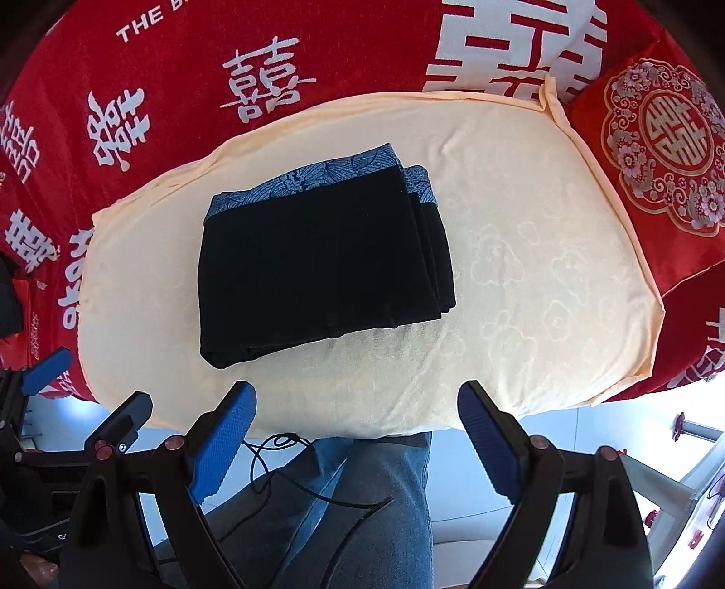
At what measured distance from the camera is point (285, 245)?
0.920 ft

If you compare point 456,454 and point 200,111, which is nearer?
point 200,111

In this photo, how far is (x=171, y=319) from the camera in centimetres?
37.7

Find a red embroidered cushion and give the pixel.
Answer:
[657,145]

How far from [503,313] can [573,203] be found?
219 mm

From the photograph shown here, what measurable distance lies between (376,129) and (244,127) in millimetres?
250

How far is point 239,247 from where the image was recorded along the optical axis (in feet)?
0.96

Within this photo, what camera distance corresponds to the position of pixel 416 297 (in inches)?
9.74

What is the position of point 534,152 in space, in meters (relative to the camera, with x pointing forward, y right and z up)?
(0.323, 0.275, 0.243)

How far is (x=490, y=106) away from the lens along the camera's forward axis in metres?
0.35

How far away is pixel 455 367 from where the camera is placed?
0.31 metres

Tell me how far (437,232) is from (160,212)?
50.9cm

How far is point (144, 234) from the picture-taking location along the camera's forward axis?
0.42 m

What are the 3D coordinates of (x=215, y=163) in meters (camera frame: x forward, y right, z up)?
(0.429, -0.273, 0.275)

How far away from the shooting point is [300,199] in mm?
285

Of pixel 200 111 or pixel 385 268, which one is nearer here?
pixel 385 268

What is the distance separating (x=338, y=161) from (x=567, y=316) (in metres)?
0.34

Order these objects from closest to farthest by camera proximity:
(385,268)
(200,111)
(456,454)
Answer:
(385,268) → (200,111) → (456,454)

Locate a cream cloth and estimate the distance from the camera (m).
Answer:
(534, 272), 0.303 m

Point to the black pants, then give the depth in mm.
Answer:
(316, 263), 271 mm
